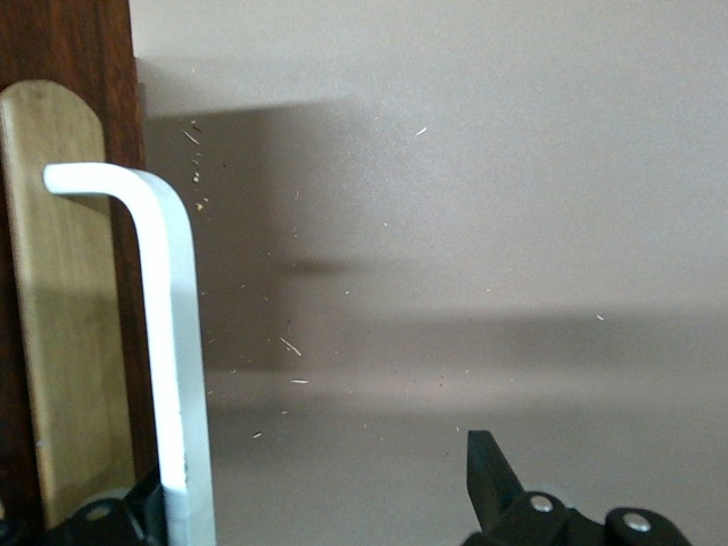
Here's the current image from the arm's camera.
The three-part move needed to put the fingertips on the handle located at 174,340 is 1.5 in to the left, 2.0 in up and 2.0 in back.
